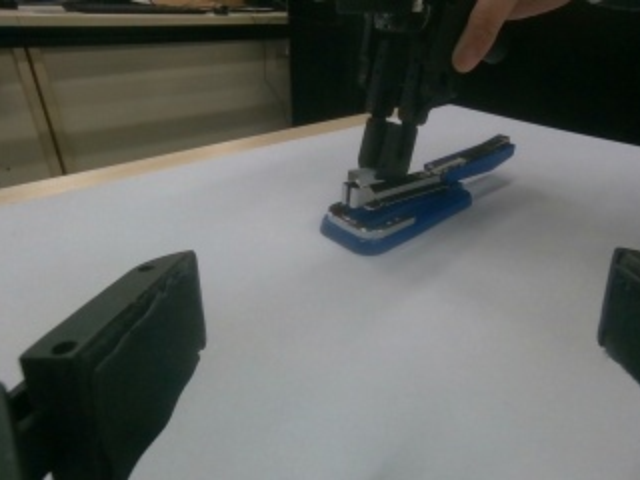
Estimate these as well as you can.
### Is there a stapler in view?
yes

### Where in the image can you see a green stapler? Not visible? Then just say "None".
None

